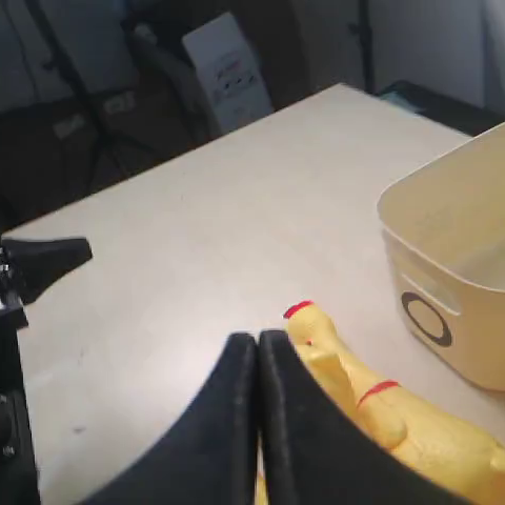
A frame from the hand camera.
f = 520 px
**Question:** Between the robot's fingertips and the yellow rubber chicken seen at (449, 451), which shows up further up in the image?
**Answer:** the robot's fingertips

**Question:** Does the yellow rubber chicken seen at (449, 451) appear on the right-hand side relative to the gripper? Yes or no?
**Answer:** yes

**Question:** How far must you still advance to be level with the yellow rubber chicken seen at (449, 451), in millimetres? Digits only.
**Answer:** 172

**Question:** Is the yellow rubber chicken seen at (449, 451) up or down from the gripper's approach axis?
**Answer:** down

